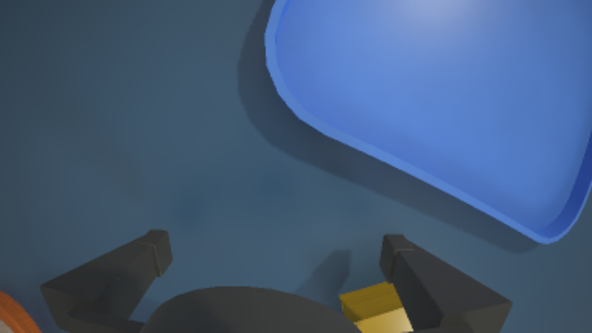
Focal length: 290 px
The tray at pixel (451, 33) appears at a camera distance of thirteen centimetres.
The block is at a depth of fourteen centimetres.
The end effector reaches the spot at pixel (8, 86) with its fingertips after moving nineteen centimetres to the left, ten centimetres up and two centimetres forward.
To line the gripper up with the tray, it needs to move nine centimetres to the right.
